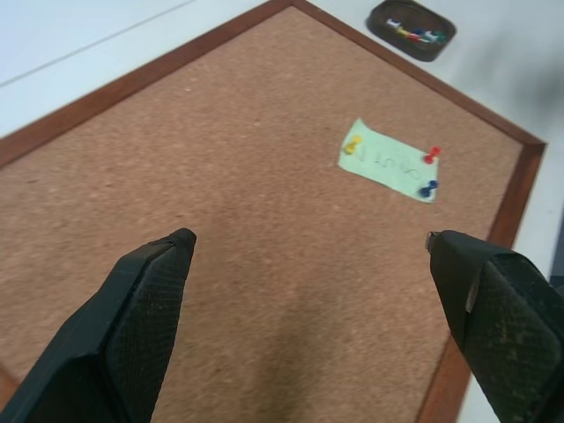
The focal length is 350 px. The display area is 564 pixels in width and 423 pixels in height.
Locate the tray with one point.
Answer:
(411, 28)

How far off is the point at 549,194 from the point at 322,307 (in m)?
0.252

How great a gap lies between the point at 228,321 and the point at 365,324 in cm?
7.6

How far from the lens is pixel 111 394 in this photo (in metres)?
0.060

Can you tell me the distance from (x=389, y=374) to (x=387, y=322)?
0.027 metres

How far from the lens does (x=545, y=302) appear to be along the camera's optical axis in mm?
62

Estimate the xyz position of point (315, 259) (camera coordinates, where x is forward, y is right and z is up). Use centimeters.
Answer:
(20.9, 2.1, -2.8)

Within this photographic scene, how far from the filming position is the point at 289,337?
0.601ft

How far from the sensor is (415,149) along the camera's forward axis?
0.275m

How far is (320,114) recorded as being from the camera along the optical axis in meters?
0.275

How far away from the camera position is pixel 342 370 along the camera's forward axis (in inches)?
7.09

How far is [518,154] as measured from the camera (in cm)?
29.7

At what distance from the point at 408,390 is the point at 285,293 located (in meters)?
0.082

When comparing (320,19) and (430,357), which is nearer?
(430,357)

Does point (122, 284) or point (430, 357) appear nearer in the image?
point (122, 284)

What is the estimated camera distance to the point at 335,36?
0.339 m

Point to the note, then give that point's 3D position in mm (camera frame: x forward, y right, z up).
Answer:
(389, 161), at (261, 81, 39)

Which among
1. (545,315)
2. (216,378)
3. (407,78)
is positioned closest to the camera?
(545,315)

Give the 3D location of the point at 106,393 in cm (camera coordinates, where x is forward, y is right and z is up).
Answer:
(6.0, -3.1, -3.2)
